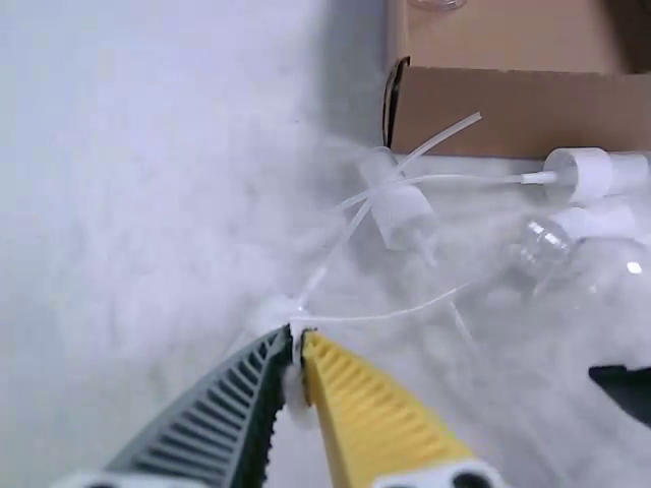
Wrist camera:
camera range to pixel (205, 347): 6.5 inches
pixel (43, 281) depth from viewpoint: 6.6 inches
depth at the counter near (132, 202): 7.1 inches
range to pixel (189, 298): 6.7 inches
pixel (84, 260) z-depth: 6.7 inches
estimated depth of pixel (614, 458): 5.9 inches
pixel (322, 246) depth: 7.1 inches
